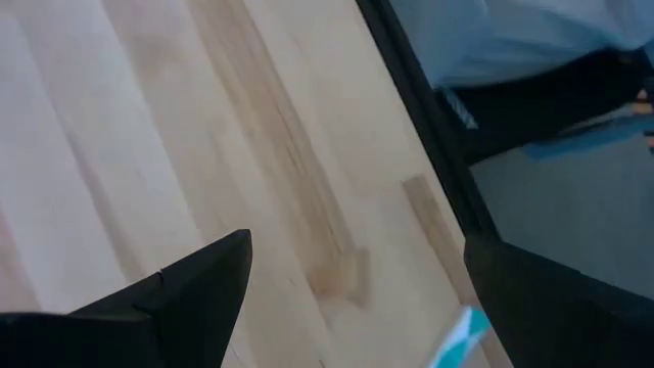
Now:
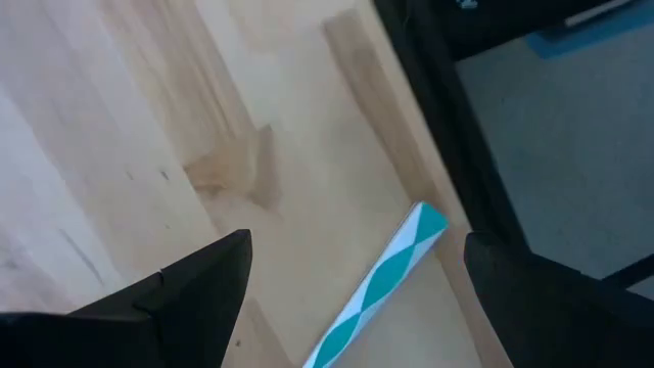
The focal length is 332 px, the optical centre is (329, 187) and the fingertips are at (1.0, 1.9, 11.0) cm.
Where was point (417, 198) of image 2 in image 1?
[465, 302]
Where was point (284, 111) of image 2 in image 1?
[376, 240]
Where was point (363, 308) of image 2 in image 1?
out of view
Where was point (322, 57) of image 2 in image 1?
[402, 203]
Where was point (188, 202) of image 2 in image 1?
[307, 302]
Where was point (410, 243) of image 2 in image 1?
[464, 336]
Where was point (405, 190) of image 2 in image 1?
[457, 295]
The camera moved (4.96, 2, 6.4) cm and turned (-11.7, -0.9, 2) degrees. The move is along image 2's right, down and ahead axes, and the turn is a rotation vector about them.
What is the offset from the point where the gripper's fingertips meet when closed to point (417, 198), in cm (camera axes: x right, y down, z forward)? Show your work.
In image 1: (465, 302)
Lens distortion: small
With the camera's turn undone = (465, 302) rotated by (11.7, 0.9, -2) degrees = (467, 226)
Parallax in x = 467 − 417 = 50 px
Pixels from centre = 467 − 329 = 138 px
Depth = (focal length × move right − pixels from centre × move ahead) ÷ parallax = (332 × 4.96 − 138 × 6.4) ÷ 50 = (1646.72 − 883.2) ÷ 50 = 763.52 ÷ 50 = 15.3 cm
Right of the camera = (x − centre x) × depth ÷ focal length = (417 − 329) × 15.3 ÷ 332 = 4.1 cm
Down from the camera = (y − centre y) × depth ÷ focal length = (198 − 187) × 15.3 ÷ 332 = 0.5 cm
Offset = (right, down, depth) − fingertips = (4.1, 0.5, 15.3) − (1.0, 1.9, 11.0) = (3.1, -1.4, 4.3) cm
Would closing now pinch that exact spot? no
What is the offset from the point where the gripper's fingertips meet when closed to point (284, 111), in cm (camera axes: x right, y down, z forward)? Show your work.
In image 1: (376, 240)
Lens distortion: small
With the camera's turn undone = (376, 240) rotated by (11.7, 0.9, -2) degrees = (381, 170)
Parallax in x = 381 − 284 = 97 px
Pixels from centre = 381 − 329 = 52 px
Depth = (focal length × move right − pixels from centre × move ahead) ÷ parallax = (332 × 4.96 − 52 × 6.4) ÷ 97 = (1646.72 − 332.8) ÷ 97 = 1313.92 ÷ 97 = 13.5 cm
Right of the camera = (x − centre x) × depth ÷ focal length = (284 − 329) × 13.5 ÷ 332 = -1.8 cm
Down from the camera = (y − centre y) × depth ÷ focal length = (111 − 187) × 13.5 ÷ 332 = -3.1 cm
Offset = (right, down, depth) − fingertips = (-1.8, -3.1, 13.5) − (1.0, 1.9, 11.0) = (-2.8, -5.0, 2.5) cm
Would closing now pinch that exact spot? no
